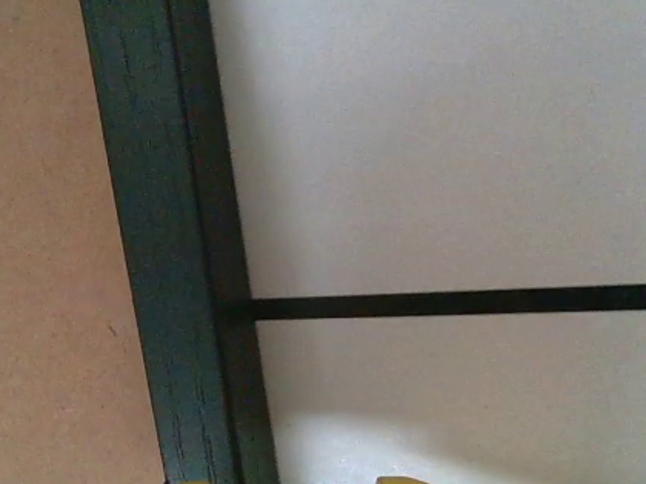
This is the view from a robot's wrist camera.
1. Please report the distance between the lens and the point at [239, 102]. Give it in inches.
4.1in.
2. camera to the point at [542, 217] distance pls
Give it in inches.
3.7in.
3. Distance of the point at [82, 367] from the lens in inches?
4.7in.
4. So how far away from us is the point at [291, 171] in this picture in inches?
4.0in.
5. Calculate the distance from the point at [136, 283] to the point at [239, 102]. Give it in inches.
1.4in.
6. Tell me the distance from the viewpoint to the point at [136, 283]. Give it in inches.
4.0in.
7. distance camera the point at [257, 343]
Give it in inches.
4.2in.
